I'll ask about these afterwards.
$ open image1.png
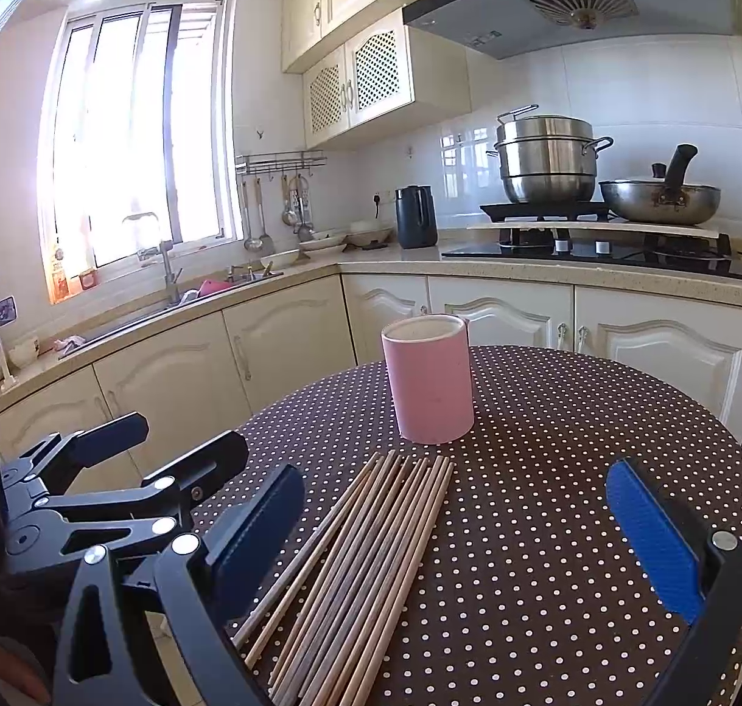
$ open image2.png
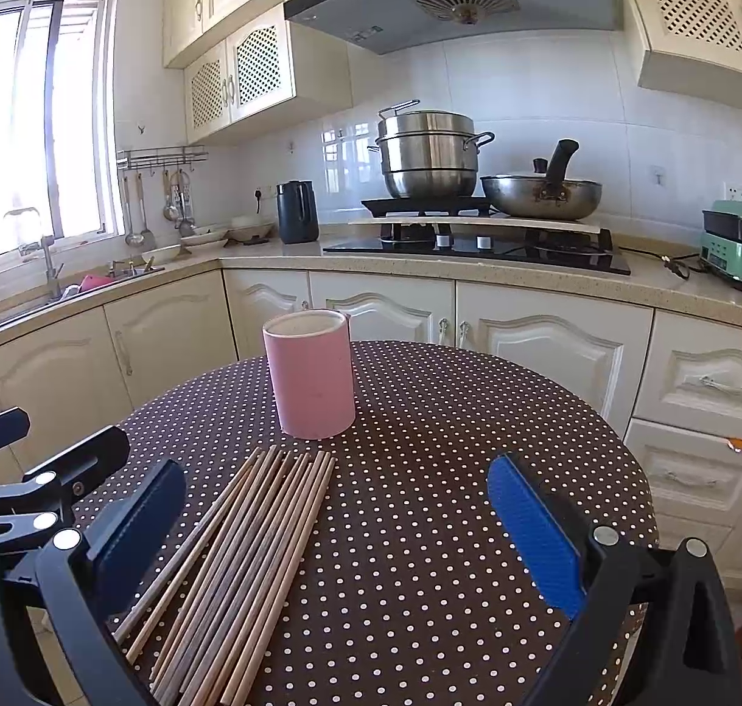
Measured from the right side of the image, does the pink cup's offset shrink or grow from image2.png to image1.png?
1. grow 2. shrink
2
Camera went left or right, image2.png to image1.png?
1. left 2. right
1
